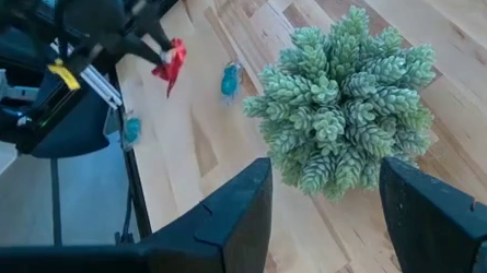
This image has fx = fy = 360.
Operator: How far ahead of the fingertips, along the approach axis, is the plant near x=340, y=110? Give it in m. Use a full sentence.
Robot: Looking down the gripper's axis, the fingertips are behind the plant near x=340, y=110 by 0.140 metres.
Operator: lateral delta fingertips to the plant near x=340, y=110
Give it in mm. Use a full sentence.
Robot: The TCP must translate sideways to align with the plant near x=340, y=110, by 20 millimetres right.
